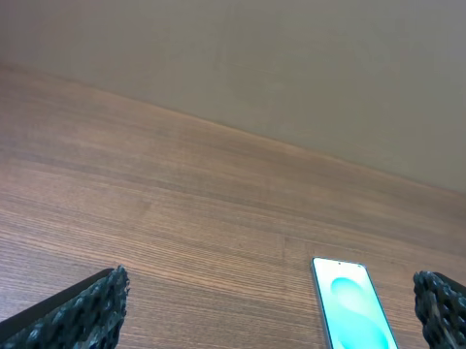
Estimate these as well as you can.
### Is the phone left or right of the robot hand? Tell me briefly.
Right, that's it.

### How much should the hand move up or down, in its own frame, to line up with the phone? Use m. Tell me briefly.
A correction of 0.189 m down.

### By how much should the gripper move forward to bring its tips level with the phone? Use m. Tell me briefly.
Roughly 0.136 m.

